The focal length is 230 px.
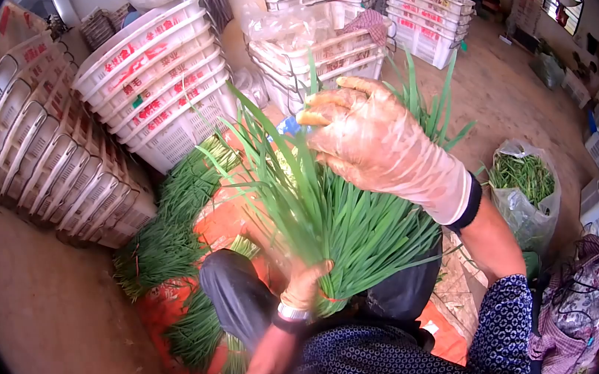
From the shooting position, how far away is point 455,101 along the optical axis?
121.3 centimetres

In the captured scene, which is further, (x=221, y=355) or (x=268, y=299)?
(x=221, y=355)

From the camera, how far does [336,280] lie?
39.4 cm

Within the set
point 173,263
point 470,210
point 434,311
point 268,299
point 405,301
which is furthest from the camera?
point 173,263

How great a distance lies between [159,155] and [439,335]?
61.29 inches

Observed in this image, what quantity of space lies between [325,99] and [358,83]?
0.041 m

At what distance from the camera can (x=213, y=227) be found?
0.996 meters

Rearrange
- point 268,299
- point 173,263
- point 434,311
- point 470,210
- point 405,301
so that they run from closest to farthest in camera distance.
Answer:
point 470,210
point 405,301
point 268,299
point 434,311
point 173,263

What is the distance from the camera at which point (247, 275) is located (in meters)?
0.525

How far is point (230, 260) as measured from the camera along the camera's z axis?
0.534m

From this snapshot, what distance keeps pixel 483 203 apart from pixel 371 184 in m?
0.136

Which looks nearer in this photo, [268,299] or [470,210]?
[470,210]

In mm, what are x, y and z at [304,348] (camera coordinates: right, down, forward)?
(10, 352, 404)

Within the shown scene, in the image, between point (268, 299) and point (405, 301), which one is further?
point (268, 299)

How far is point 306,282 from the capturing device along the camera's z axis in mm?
352

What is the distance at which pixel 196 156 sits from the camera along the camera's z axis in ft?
3.659

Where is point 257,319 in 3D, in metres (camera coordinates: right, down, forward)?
(-0.097, 0.304, 0.455)

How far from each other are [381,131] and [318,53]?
2.636ft

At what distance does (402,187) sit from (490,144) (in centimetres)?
142.5

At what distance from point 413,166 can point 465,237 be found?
0.394ft

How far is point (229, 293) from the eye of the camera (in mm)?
474

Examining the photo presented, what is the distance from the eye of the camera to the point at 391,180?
0.661 feet

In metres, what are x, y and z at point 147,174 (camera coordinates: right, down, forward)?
(-0.942, -0.072, 1.188)
